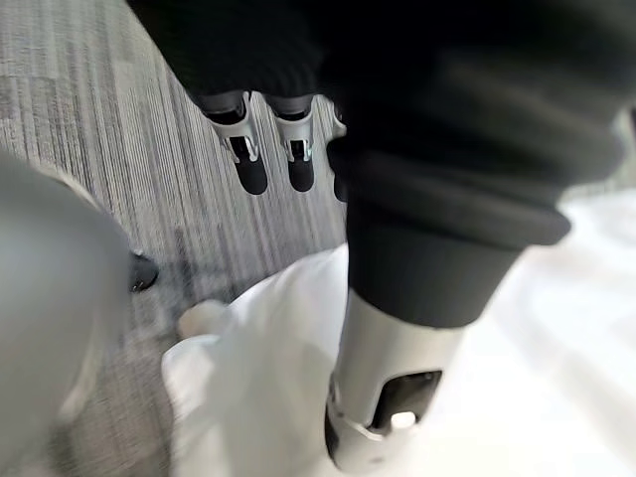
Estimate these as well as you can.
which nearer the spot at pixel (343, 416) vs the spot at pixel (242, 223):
The spot at pixel (343, 416).
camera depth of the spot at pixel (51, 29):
50.5 cm.
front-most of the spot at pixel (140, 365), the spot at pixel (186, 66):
The spot at pixel (186, 66).
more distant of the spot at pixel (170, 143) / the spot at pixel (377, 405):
The spot at pixel (170, 143).
